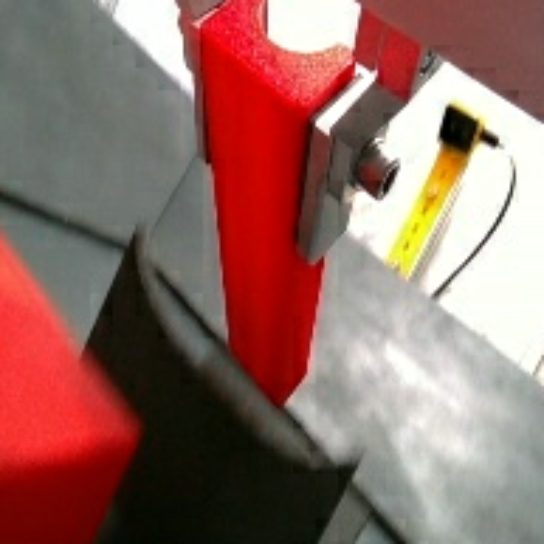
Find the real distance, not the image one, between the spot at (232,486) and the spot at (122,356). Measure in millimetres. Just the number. 67
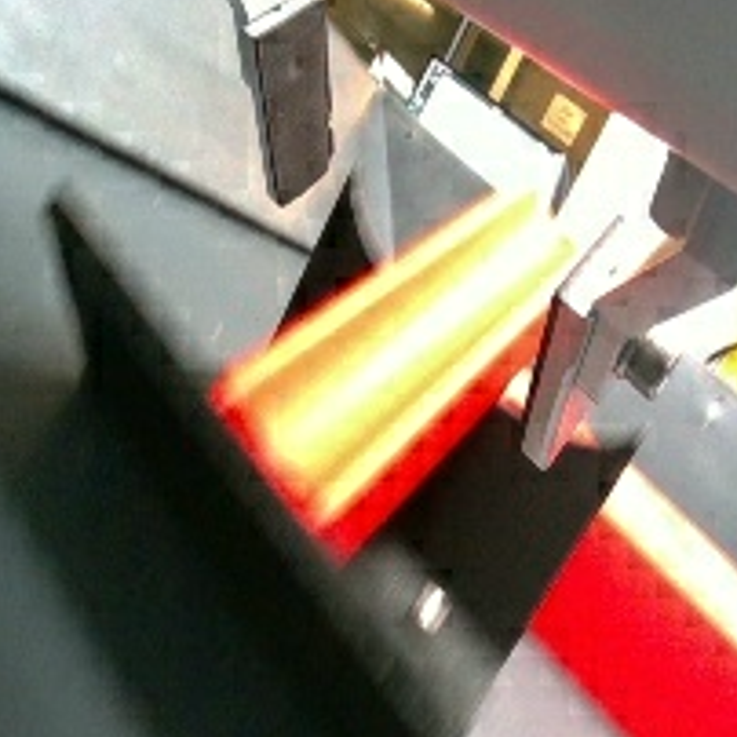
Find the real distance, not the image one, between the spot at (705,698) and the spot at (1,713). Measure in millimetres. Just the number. 220
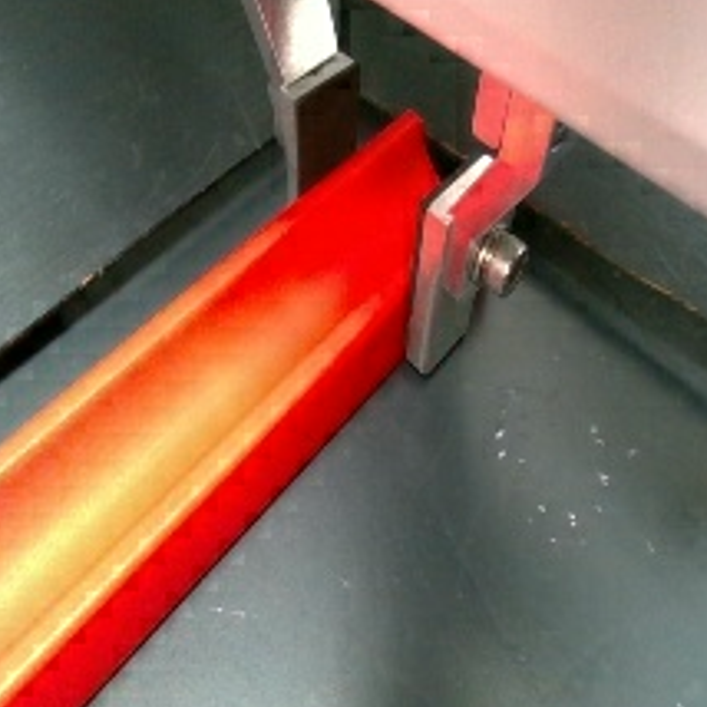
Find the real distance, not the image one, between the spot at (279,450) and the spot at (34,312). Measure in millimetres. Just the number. 81
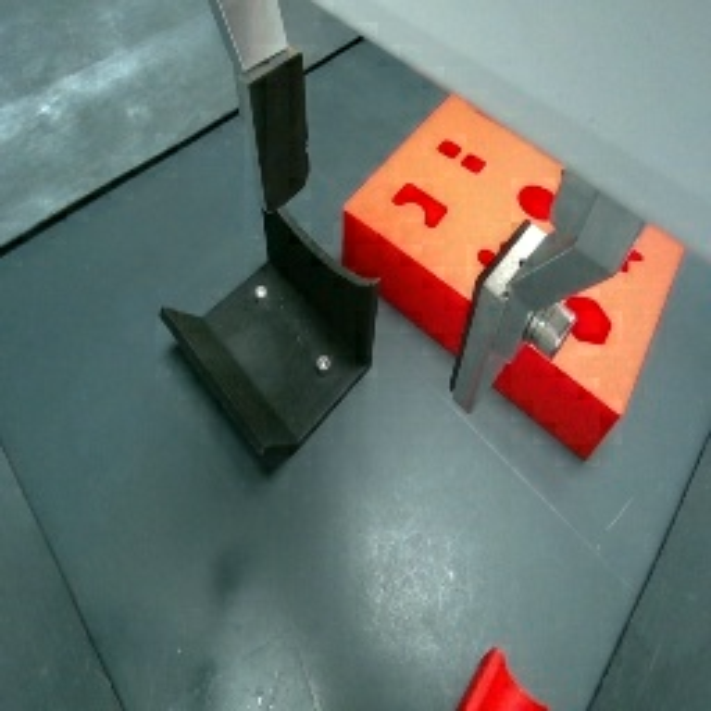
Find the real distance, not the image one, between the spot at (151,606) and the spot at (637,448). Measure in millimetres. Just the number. 344
